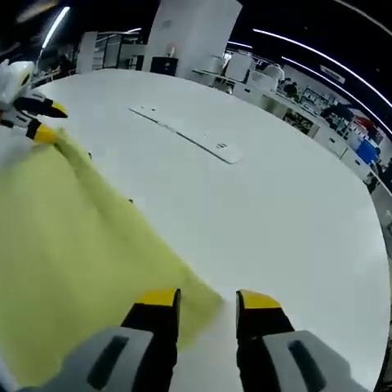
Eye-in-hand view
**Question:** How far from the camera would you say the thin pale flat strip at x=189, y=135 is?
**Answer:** ~11.9 in

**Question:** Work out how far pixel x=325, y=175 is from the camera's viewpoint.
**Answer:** ~14.4 in

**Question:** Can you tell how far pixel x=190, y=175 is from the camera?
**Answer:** ~8.7 in

